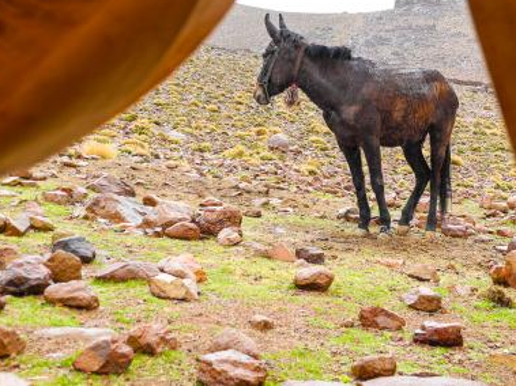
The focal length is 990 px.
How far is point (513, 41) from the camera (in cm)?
291.0
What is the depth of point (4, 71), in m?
2.963
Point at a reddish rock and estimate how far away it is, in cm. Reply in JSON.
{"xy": [105, 358], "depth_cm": 416.6}
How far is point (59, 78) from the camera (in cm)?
297.4
